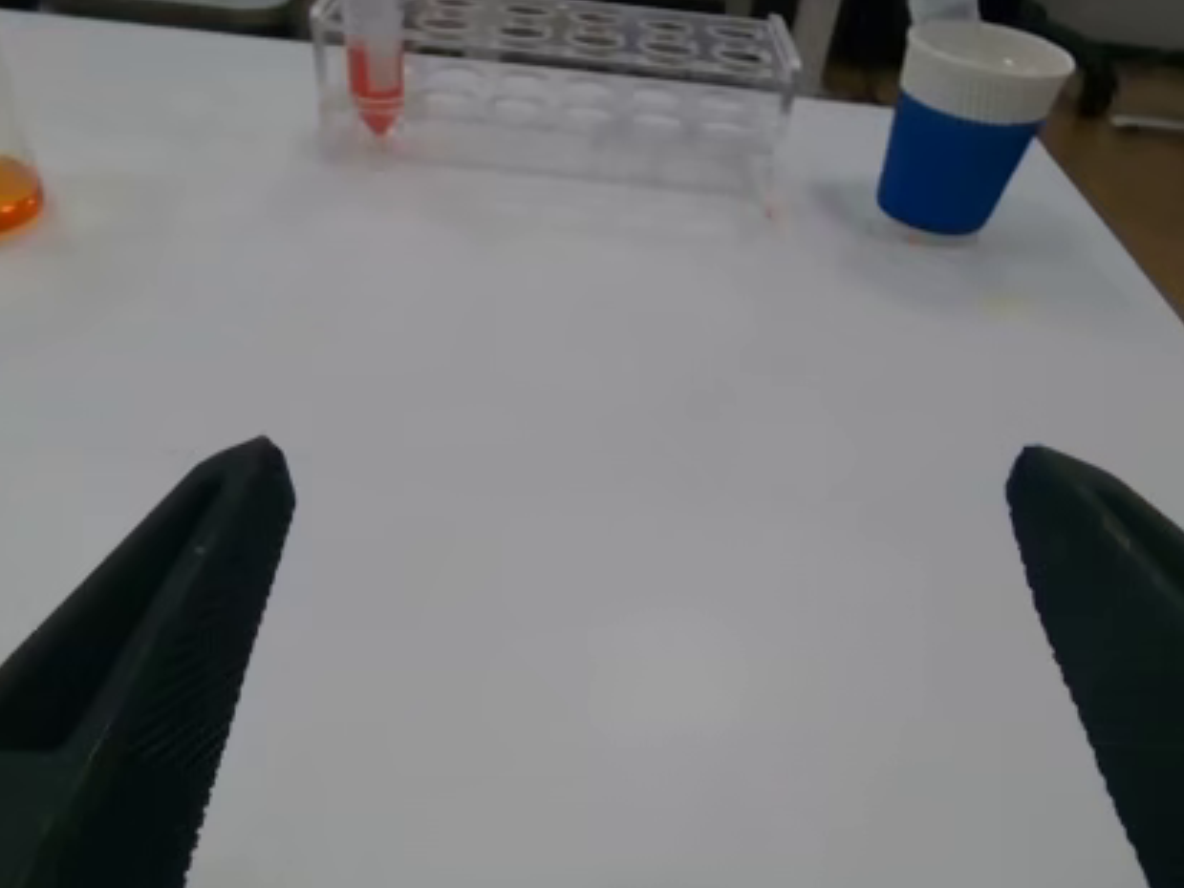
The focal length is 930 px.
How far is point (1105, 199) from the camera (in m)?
2.32
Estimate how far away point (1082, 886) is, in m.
0.24
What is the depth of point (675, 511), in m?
0.33
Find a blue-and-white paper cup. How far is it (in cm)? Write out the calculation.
Location: (984, 73)
Opposite edges: (896, 116), (1031, 142)
Apparent size = √((1031 - 896)² + (142 - 116)²) = 137 px
True size ≈ 6.5 cm
Distance = focal length · true size / apparent size = 930 · 6.5 / 137 = 44.1 cm
